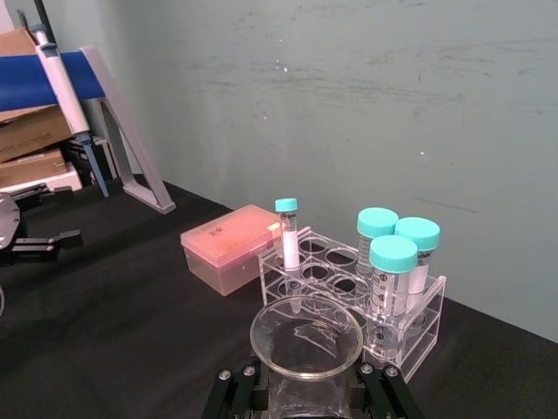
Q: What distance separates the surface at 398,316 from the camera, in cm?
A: 27.7
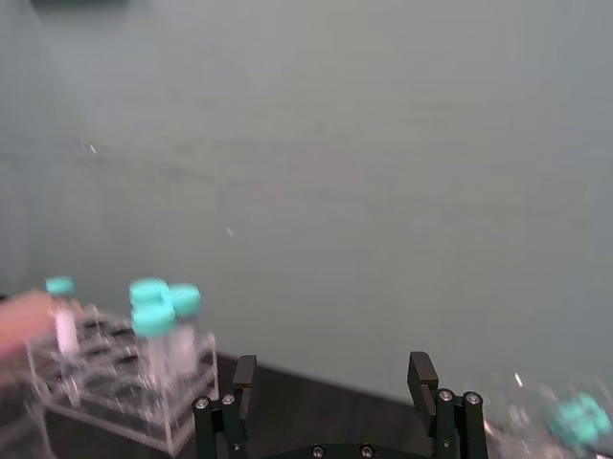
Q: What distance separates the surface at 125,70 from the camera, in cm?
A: 72.0
